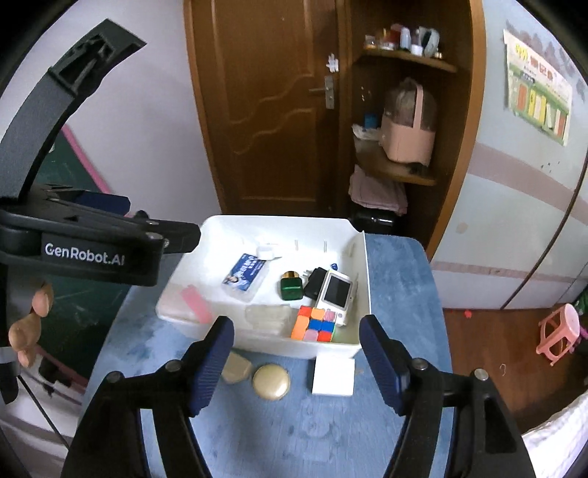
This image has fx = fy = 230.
Input: Is it the white box seen at (333, 374) or the white handheld console seen at (335, 294) that's closer to the camera?
Output: Between the white box seen at (333, 374) and the white handheld console seen at (335, 294), the lens is nearest to the white box.
Input: What's the depth to the white bin seen at (265, 343), in cm?
Output: The white bin seen at (265, 343) sits 27.8 cm from the camera.
Input: Please tell me the depth of the point at (289, 306) as seen from the camera. [cm]
Output: The point at (289, 306) lies at roughly 38.6 cm from the camera.
Input: Which object has the greater depth, the round beige lid seen at (271, 381) or the blue card case seen at (244, 275)?
Output: Comparing the round beige lid seen at (271, 381) with the blue card case seen at (244, 275), the object at greater depth is the blue card case.
Input: Can you estimate how far the round beige lid seen at (271, 381) is from the white bin seen at (265, 343), in cm?
Output: The distance separating the white bin seen at (265, 343) and the round beige lid seen at (271, 381) is roughly 6.0 cm.
Input: Note to self: check how much farther the point at (331, 138) is from the camera than the colour cube seen at (314, 324). [cm]
Output: Behind the colour cube seen at (314, 324), at a greater camera distance, sits the point at (331, 138), by 82.2 cm.
Input: distance camera the green bottle seen at (291, 286)
[cm]
Output: The green bottle seen at (291, 286) sits 37.0 cm from the camera.
